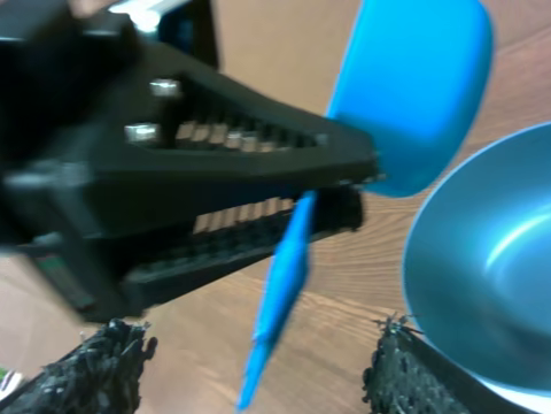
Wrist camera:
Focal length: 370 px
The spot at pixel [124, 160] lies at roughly 8.1cm from the camera.
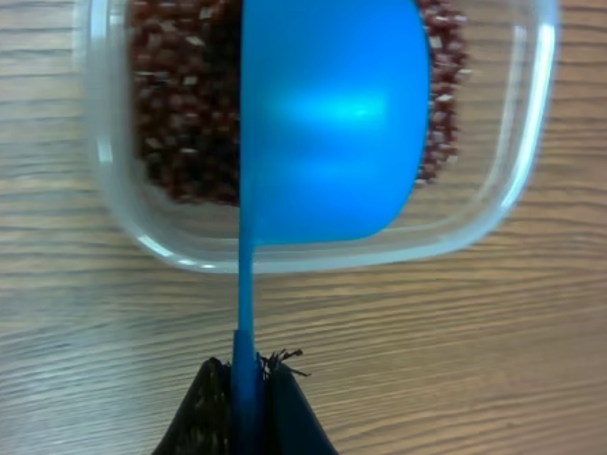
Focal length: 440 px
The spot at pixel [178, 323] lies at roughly 22.5cm from the camera.
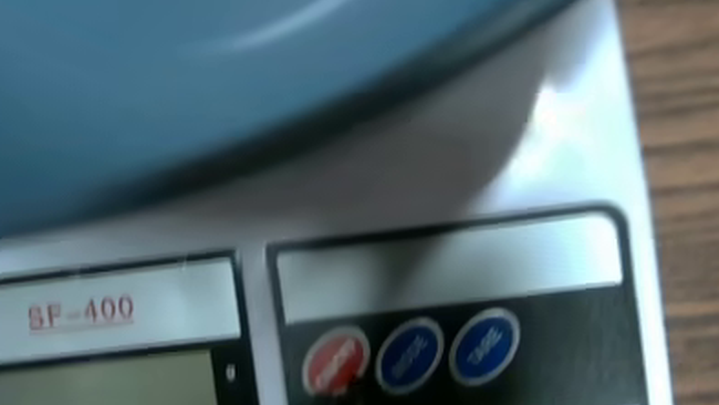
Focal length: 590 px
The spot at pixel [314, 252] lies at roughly 11.5cm from the camera.
